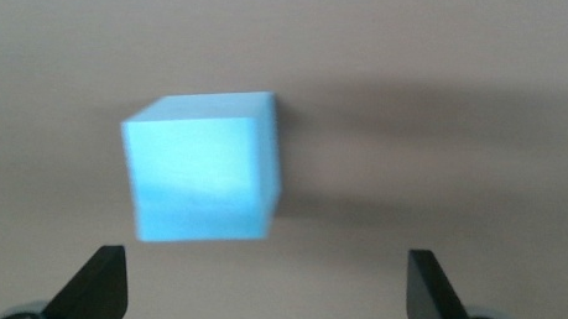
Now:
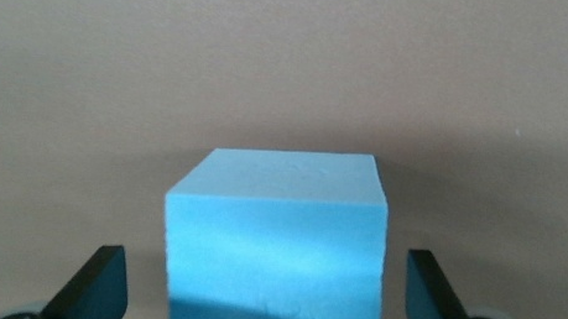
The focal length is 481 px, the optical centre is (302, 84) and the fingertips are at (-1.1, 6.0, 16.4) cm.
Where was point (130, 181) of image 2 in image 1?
[109, 123]
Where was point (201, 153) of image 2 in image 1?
[153, 99]
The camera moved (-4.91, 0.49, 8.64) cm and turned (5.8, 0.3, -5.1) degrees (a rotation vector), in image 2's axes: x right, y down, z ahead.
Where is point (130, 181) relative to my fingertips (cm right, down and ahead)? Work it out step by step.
In image 1: (109, 123)
Lens distortion: small
Corrected for the turn = (109, 123) rotated by (-5.8, -0.3, 5.1) degrees = (99, 155)
Parallax in x = 99 - 130 = -31 px
Pixels from centre = 99 - 302 = -203 px
Depth = (focal length * move right - pixels from centre * move ahead) / parallax = (481 * (-4.91) - (-203) * 8.64) / (-31) = (-2361.71 - (-1753.92)) / (-31) = -607.79 / (-31) = 19.6 cm
Right of the camera = (x - centre x) * depth / focal length = (130 - 302) * 19.6 / 481 = -7.0 cm
Down from the camera = (y - centre y) * depth / focal length = (181 - 84) * 19.6 / 481 = 4.0 cm
From the fingertips = (right, down, depth) - fingertips = (-7.0, 4.0, 19.6) - (-1.1, 6.0, 16.4) = (-5.9, -2.0, 3.2) cm
Would closing now pinch that exact spot? no
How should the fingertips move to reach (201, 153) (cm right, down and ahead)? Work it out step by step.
In image 1: (153, 99)
Lens distortion: small
Corrected for the turn = (153, 99) rotated by (-5.8, -0.3, 5.1) degrees = (146, 134)
Parallax in x = 146 - 201 = -55 px
Pixels from centre = 146 - 302 = -156 px
Depth = (focal length * move right - pixels from centre * move ahead) / parallax = (481 * (-4.91) - (-156) * 8.64) / (-55) = (-2361.71 - (-1347.84)) / (-55) = -1013.87 / (-55) = 18.4 cm
Right of the camera = (x - centre x) * depth / focal length = (201 - 302) * 18.4 / 481 = -3.9 cm
Down from the camera = (y - centre y) * depth / focal length = (153 - 84) * 18.4 / 481 = 2.6 cm
From the fingertips = (right, down, depth) - fingertips = (-3.9, 2.6, 18.4) - (-1.1, 6.0, 16.4) = (-2.8, -3.4, 2.0) cm
Would closing now pinch that exact spot? no
